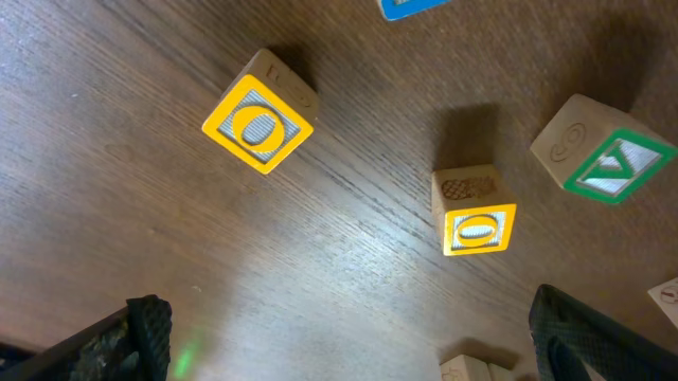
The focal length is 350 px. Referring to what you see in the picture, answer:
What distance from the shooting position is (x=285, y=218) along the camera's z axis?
0.636 feet

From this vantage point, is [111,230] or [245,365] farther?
[245,365]

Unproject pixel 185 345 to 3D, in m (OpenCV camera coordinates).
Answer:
(-0.128, 0.130, 0.287)

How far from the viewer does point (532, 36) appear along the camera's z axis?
0.132m

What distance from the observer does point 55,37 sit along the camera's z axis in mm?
134

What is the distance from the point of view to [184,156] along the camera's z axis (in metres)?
0.168

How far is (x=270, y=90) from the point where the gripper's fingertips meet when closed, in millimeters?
74

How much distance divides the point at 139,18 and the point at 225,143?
58mm

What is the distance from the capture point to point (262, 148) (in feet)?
0.425

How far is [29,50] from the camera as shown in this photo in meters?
0.137

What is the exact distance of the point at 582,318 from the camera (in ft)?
0.222

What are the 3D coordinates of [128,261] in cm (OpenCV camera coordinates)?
(-13.5, 4.6, 22.0)

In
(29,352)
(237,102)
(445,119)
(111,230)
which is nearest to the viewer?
(237,102)

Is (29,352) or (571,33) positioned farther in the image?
(29,352)

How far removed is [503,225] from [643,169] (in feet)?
0.179

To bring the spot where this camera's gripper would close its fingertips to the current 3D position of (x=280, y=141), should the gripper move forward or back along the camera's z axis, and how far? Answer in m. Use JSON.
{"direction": "forward", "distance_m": 0.033}

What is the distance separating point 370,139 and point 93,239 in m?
0.178

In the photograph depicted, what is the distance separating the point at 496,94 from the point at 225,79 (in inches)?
4.53

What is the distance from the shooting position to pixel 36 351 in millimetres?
297

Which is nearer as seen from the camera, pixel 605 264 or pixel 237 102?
pixel 237 102

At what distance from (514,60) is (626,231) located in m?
0.136

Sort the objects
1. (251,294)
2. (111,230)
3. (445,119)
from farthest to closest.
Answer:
1. (251,294)
2. (111,230)
3. (445,119)

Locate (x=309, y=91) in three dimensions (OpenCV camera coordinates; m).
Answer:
(-0.012, -0.041, 0.142)

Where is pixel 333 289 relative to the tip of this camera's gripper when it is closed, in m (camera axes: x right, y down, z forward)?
(-0.003, 0.033, 0.139)

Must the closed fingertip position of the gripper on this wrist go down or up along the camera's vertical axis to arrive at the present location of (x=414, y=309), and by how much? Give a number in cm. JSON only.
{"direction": "down", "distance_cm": 5.2}

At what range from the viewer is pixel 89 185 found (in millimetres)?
181

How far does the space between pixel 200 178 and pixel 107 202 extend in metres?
0.059
